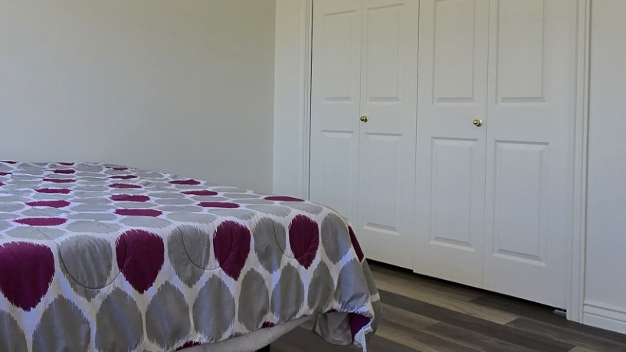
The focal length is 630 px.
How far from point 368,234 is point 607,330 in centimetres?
149

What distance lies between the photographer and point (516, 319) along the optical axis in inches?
114

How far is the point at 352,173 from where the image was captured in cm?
396

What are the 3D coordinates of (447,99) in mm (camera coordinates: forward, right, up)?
(3400, 731, 426)

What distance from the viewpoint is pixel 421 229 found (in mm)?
3589

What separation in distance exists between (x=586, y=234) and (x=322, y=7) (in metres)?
2.16

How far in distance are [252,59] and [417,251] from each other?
1683 mm

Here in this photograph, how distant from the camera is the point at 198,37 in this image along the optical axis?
12.7 feet

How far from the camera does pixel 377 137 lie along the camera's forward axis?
3802mm

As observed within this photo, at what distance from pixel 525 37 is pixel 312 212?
1.66m

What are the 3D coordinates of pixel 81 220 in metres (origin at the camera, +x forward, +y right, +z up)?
(1.71, -0.63, -0.12)

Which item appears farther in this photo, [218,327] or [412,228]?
[412,228]

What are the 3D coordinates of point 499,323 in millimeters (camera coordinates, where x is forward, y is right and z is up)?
(2845, 825, -643)

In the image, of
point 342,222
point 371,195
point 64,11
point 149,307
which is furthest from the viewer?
point 371,195

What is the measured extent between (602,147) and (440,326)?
1.06 m

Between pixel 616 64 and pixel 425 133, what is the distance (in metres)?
1.11

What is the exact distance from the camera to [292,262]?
1.89 m

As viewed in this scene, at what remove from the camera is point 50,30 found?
10.6 ft

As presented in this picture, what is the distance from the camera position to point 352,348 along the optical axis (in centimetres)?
251

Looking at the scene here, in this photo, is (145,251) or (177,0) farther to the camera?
(177,0)

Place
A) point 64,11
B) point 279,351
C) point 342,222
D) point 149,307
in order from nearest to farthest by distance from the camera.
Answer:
point 149,307
point 342,222
point 279,351
point 64,11

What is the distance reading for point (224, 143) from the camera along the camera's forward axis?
13.4ft

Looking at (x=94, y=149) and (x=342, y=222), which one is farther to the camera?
(x=94, y=149)
